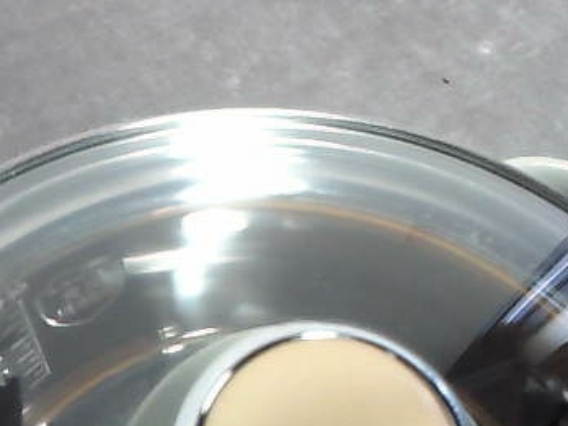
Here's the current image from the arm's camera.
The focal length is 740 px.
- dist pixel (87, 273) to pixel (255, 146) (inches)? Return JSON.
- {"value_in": 2.4}
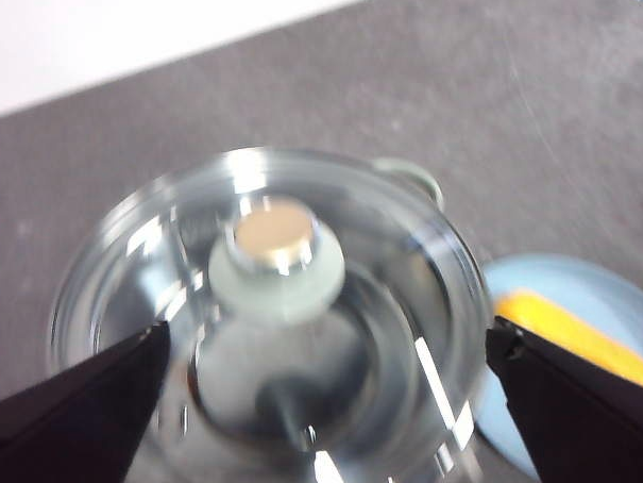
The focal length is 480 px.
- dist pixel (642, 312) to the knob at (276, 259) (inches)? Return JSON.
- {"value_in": 13.7}
